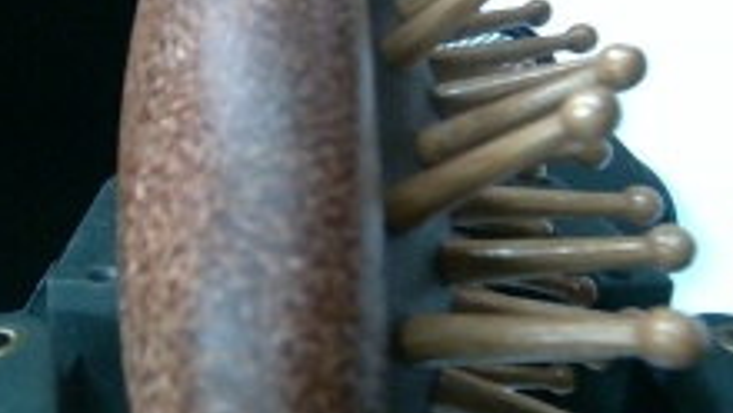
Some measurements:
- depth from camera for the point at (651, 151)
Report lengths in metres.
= 0.304
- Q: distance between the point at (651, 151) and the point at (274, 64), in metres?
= 0.276
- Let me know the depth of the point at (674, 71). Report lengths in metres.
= 0.312
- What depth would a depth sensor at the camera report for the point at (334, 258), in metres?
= 0.054
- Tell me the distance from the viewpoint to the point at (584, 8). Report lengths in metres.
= 0.356
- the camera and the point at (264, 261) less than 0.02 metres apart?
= nope
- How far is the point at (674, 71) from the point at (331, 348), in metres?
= 0.295
